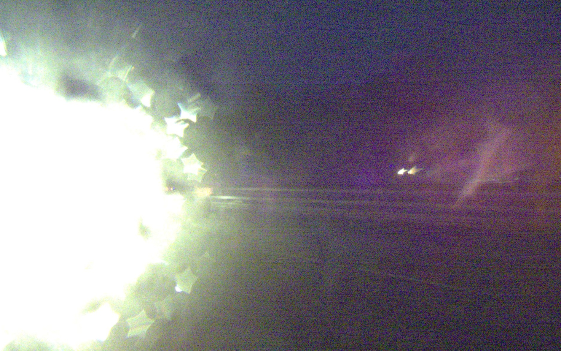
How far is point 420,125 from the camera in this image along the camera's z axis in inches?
1365

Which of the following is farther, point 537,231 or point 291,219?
point 291,219

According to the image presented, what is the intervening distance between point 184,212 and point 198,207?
65.7 inches

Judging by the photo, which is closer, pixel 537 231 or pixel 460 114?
pixel 537 231

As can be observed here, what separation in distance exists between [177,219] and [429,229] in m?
11.2

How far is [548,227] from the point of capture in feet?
24.7

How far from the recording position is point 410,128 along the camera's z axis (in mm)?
37857

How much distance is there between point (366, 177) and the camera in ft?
127

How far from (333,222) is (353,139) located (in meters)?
31.9

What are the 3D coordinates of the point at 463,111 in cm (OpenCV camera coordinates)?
(2038, -688, 3323)

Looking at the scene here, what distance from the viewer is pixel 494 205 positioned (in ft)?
27.5

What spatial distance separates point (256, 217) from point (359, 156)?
28.9 meters

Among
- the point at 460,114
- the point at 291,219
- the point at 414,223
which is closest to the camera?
the point at 414,223

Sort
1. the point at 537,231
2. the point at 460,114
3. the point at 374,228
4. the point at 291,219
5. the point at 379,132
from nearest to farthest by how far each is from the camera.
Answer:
the point at 537,231
the point at 374,228
the point at 291,219
the point at 460,114
the point at 379,132

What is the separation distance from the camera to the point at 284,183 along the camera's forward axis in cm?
4514

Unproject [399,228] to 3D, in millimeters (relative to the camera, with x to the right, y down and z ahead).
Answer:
(4107, 1771, 10306)

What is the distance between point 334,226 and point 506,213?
529 centimetres

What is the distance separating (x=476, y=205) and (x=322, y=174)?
109 ft

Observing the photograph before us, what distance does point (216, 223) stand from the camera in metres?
12.6

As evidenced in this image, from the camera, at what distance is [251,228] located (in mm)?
38370

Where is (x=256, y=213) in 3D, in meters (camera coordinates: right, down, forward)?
(-1.18, 1.78, 14.44)

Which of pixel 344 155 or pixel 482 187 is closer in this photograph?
pixel 482 187

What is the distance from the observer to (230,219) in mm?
14734
